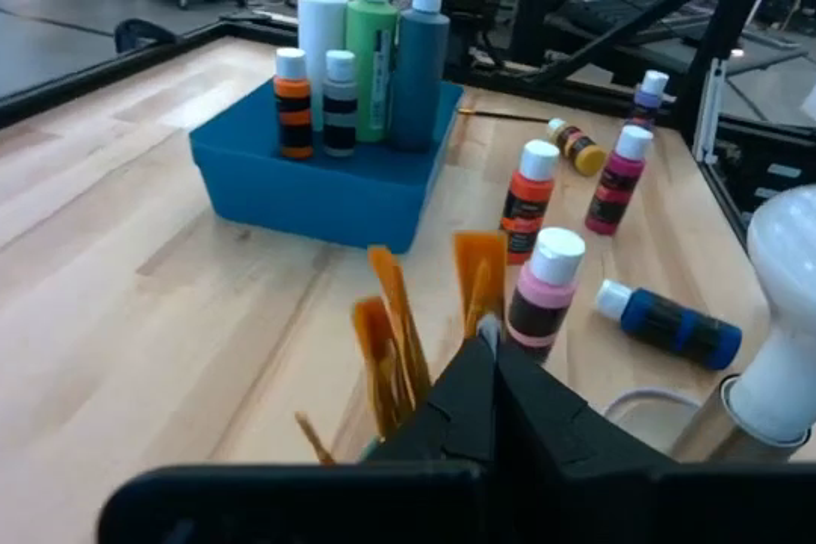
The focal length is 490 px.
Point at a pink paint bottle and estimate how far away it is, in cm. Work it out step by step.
Location: (626, 160)
Edges: (596, 232), (641, 128)
Size in the image = sqrt((641 - 596)^2 + (232 - 128)^2) = 113 px
Physical size ≈ 10.1 cm
Distance from the camera = focal length * physical size / size in the image = 490 * 10.1 / 113 = 43.8 cm
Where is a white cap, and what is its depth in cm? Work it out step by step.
Location: (558, 248)
Edges: (547, 283), (565, 230)
Size in the image = sqrt((565 - 547)^2 + (283 - 230)^2) = 56 px
Physical size ≈ 3.2 cm
Distance from the camera = focal length * physical size / size in the image = 490 * 3.2 / 56 = 28.0 cm
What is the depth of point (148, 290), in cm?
32.7
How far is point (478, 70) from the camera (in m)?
0.76
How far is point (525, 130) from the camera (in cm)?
64.9
